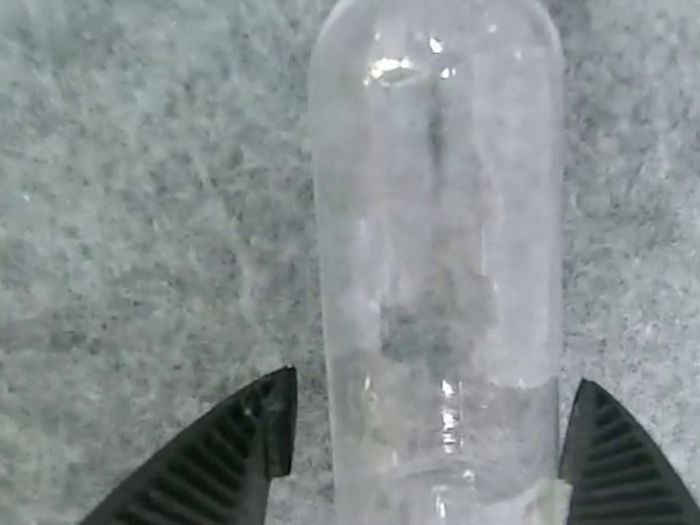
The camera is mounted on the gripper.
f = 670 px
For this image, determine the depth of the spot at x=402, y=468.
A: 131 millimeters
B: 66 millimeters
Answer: A
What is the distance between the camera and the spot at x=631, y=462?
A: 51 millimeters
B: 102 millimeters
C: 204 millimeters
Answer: B
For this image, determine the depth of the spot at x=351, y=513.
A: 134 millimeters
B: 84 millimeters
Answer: A
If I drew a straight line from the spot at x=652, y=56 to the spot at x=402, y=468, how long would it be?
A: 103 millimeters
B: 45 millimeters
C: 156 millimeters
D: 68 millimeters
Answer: A
